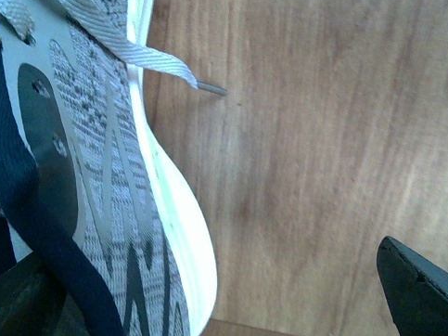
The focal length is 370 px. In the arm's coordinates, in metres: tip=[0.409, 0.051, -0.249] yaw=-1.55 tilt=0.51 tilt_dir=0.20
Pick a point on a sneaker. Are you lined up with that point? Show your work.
Sneaker: pixel (39, 14)
Where the gripper would land: (226, 207)
Gap right in the image: about -0.044 m
Gap up in the image: about 0.058 m
Image right, in the arm's axes = (cos(yaw), sin(yaw)) = (cos(-1.55), sin(-1.55)) = (0.021, -1.000)
Image up, in the arm's axes = (-sin(yaw), cos(yaw)) = (1.000, 0.021)
Move = gap right * image right + gap up * image up = -0.044 * (0.021, -1.000) + 0.058 * (1.000, 0.021) = (0.057, 0.045) m
Target = tip + move = (0.409, 0.051) + (0.057, 0.045) = (0.466, 0.096) m
Distance to move = sqrt(0.057^2 + 0.045^2) = 0.073 m
Lined up (within 0.02 m)? 0.073 >= 0.02, so no
